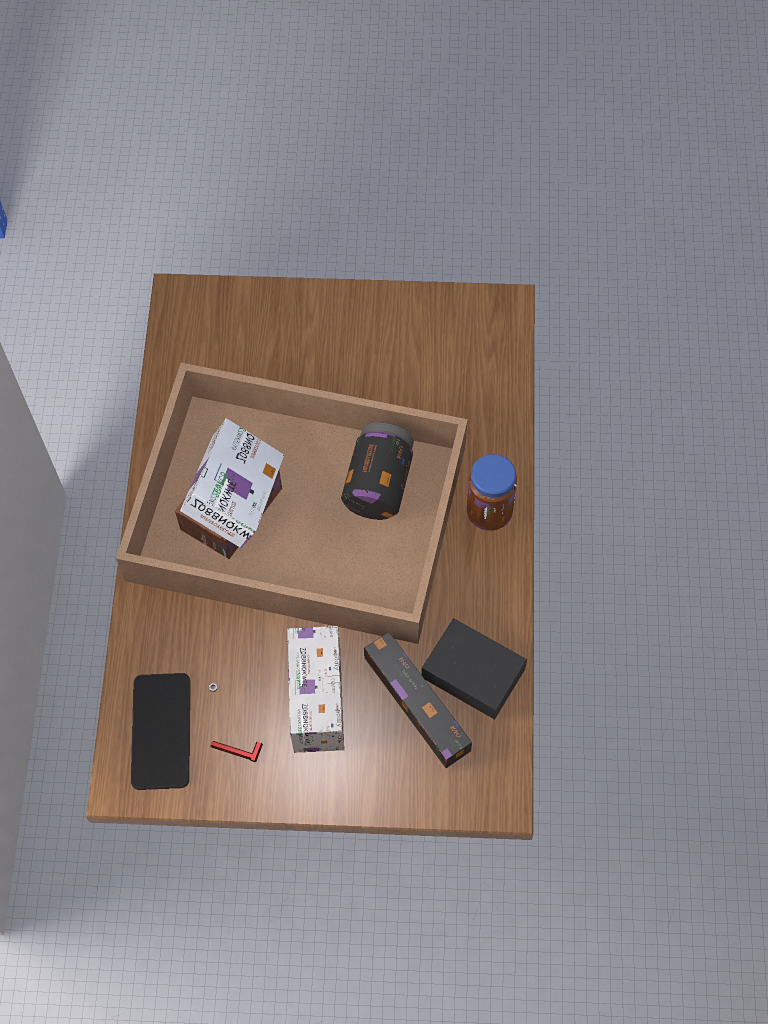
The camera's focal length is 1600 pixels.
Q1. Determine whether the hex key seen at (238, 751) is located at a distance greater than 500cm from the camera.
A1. nope

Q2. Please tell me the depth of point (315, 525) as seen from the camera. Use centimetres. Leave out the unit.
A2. 215

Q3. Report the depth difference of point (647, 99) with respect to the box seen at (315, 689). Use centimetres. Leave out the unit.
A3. 148

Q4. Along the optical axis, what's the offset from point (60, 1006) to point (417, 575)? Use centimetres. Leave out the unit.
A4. -53

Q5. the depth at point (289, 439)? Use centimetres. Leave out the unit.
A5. 221

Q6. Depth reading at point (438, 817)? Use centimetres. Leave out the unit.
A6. 198

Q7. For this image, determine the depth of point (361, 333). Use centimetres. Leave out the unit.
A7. 229

